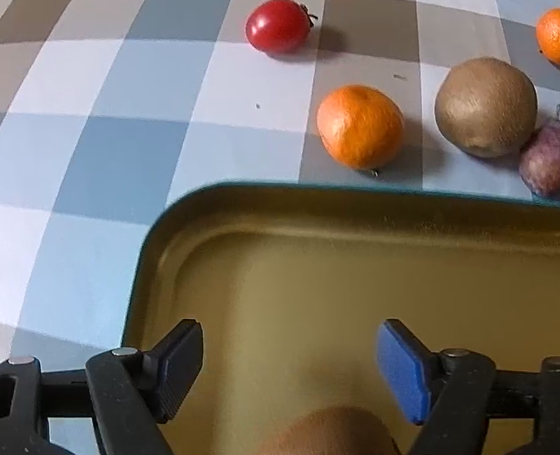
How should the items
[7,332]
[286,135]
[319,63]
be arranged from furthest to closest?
[319,63] > [286,135] > [7,332]

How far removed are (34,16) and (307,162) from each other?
251 mm

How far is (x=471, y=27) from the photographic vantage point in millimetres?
290

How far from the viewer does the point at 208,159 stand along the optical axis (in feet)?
0.812

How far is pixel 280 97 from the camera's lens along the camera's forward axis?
26.4cm

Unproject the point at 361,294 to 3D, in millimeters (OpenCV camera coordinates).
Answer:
(37, 31, 214)

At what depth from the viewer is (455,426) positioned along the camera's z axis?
70 millimetres

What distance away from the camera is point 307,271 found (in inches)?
8.61

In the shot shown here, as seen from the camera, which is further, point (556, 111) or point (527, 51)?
point (527, 51)

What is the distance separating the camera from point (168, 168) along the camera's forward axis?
0.245m

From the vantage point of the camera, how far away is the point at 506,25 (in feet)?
0.959

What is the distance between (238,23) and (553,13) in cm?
21.3

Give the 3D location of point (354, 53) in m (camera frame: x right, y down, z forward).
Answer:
(0.046, -0.108, 0.278)

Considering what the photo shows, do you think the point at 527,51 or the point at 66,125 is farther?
the point at 527,51

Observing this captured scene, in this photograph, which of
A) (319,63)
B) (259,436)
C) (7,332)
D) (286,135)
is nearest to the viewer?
(259,436)

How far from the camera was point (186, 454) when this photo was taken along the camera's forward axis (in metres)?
0.185

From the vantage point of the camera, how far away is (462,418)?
0.236 ft

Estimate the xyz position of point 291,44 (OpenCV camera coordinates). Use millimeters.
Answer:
(6, -107, 264)

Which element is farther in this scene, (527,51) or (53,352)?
(527,51)

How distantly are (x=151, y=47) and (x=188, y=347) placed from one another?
224mm

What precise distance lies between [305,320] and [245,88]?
0.138 m

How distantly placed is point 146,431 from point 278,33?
23.7cm

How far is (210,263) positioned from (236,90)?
107mm
